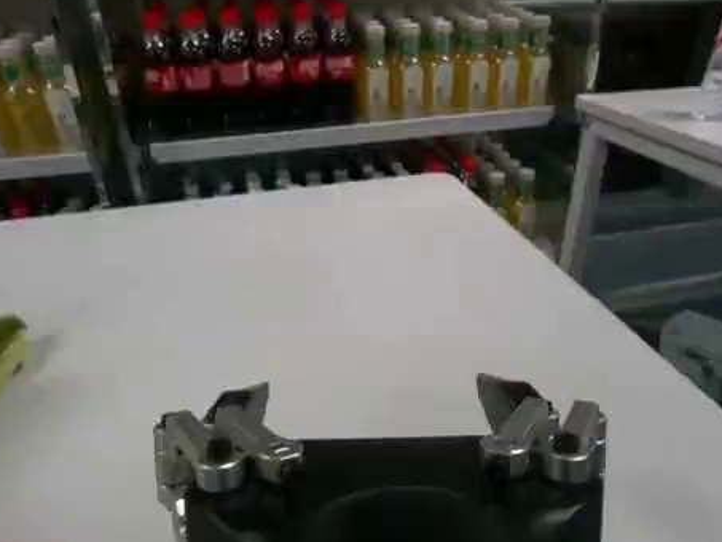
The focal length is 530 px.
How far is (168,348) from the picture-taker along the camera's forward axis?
1.254 ft

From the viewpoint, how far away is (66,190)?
1.235 metres

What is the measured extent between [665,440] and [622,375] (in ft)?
0.187

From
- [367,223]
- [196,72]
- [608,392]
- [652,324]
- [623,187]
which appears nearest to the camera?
[608,392]

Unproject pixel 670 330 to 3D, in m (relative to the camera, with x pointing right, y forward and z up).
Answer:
(0.661, 1.118, -0.128)

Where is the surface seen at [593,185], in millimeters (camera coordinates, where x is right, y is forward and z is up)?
(481, 1092, 176)

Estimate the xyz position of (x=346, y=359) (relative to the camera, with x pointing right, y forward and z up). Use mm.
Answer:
(-10, 368, -62)

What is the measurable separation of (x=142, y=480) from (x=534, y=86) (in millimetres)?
1152

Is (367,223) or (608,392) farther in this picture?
(367,223)

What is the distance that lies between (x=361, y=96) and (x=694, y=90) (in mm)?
691

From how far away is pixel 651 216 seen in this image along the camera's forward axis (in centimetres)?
222.4

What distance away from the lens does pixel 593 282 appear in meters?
1.819

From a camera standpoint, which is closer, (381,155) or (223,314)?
(223,314)

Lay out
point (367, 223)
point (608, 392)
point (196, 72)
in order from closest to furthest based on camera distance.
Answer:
point (608, 392) → point (367, 223) → point (196, 72)

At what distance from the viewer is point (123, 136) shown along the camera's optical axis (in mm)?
954

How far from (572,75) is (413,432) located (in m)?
1.048

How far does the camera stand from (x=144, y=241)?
0.537 metres

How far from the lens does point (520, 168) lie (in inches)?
50.88

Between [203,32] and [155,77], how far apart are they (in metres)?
0.125

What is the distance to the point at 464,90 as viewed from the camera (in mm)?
1150

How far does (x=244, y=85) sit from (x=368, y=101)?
256 mm

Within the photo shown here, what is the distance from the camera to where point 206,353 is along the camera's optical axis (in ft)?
1.238

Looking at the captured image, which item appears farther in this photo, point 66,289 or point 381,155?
point 381,155
